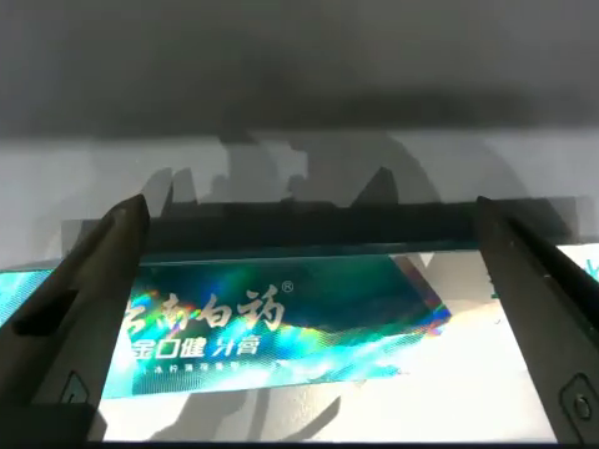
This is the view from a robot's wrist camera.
I want to know how far the spot at pixel (142, 114) is from the camera. Reply in plain English. Approximately 172 millimetres.
What depth does the camera see the spot at pixel (280, 20) at? Reply in plain English. 180 millimetres.
please estimate depth for the spot at pixel (594, 54)
Reply in plain English. 189 millimetres, roughly.
Distance from camera: which is greater, the spot at pixel (559, 321) or the spot at pixel (260, 271)? Reply in plain English. the spot at pixel (260, 271)
Between the spot at pixel (594, 54) and the spot at pixel (559, 321), what's the distance? Reply in plain English. About 159 millimetres.
Which has the lower depth value, the spot at pixel (84, 271) or the spot at pixel (462, 232)? Reply in plain English. That's the spot at pixel (84, 271).
How far from the spot at pixel (280, 20) is the spot at pixel (84, 271)? Reply in plain English. approx 139 millimetres
